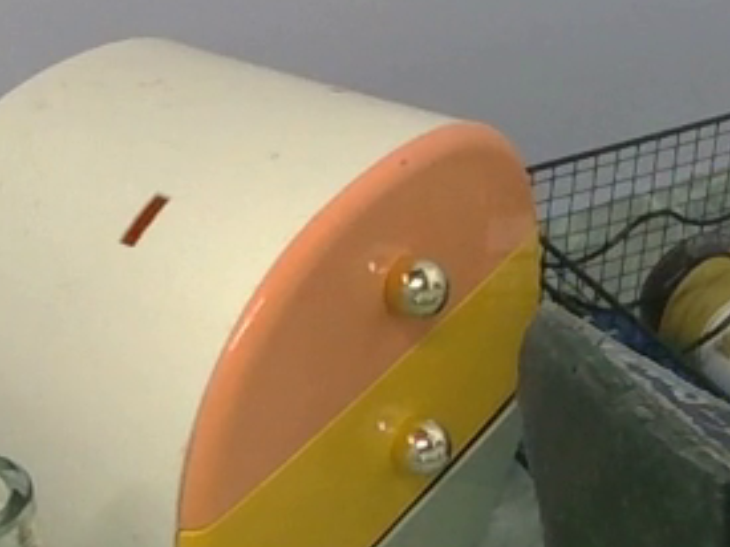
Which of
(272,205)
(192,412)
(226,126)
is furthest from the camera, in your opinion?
(226,126)

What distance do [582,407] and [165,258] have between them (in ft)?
0.861

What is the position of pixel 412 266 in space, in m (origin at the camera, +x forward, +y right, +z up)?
(0.403, 0.015, 0.003)

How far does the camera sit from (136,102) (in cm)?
43.5

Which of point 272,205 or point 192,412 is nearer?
point 192,412

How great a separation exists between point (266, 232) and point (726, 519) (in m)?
0.284

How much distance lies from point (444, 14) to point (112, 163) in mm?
345

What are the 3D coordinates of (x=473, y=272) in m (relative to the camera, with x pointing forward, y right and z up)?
(0.459, 0.041, 0.001)

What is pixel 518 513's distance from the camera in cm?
60.2

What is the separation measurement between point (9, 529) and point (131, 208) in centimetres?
15.4

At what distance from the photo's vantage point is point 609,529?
118 mm

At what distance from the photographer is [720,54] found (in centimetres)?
82.5

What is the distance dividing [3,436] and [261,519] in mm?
99

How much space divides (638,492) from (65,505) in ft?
1.034

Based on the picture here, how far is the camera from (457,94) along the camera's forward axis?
2.421 ft

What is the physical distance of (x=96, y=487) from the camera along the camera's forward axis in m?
0.377

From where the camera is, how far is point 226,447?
357 millimetres

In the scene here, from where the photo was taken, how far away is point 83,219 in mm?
394

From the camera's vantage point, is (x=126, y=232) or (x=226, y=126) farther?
(x=226, y=126)

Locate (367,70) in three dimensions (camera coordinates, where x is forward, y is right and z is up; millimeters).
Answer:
(696, 0, 124)

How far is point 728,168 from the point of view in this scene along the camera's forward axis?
769mm

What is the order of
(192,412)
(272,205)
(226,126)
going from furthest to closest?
(226,126) → (272,205) → (192,412)

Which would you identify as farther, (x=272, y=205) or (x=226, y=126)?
(x=226, y=126)
